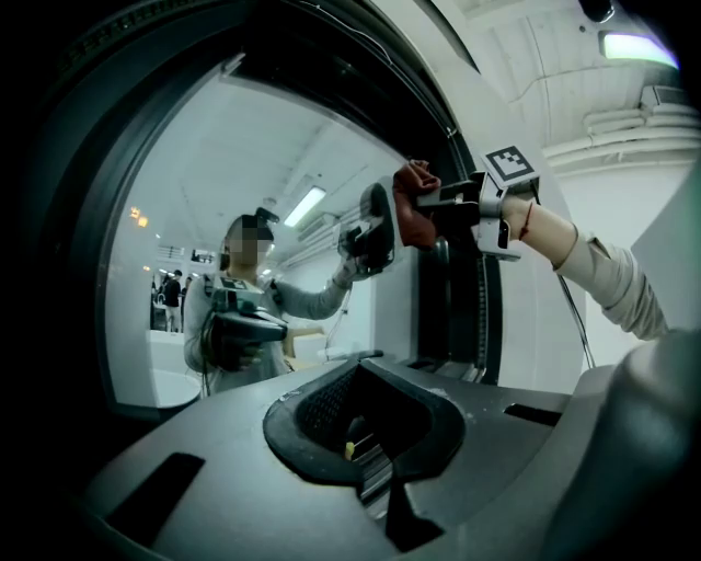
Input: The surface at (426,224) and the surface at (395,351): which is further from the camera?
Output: surface at (395,351)
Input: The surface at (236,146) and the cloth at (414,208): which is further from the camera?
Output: surface at (236,146)
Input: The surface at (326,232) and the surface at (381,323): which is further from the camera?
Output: surface at (326,232)
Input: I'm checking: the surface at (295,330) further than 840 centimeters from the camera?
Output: No.
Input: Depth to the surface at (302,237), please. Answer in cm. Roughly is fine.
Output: 356
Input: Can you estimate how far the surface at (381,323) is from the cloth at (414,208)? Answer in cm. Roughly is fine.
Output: 49
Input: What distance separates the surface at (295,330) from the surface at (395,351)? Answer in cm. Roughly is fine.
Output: 328
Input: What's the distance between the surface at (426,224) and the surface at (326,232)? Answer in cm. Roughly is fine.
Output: 316
